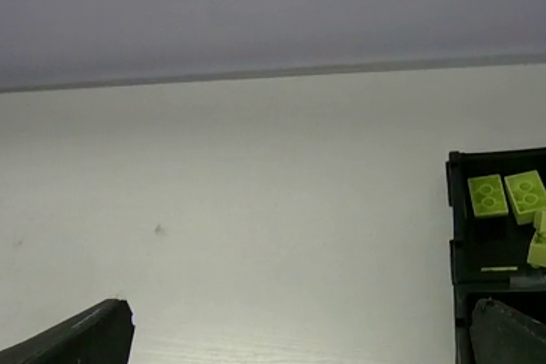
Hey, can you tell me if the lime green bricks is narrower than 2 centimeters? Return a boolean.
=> false
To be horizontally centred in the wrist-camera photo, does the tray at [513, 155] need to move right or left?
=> left
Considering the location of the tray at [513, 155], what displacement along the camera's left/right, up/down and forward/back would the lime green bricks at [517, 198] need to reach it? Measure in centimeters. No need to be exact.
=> 0 centimeters to the left, 4 centimeters up, 1 centimeter forward
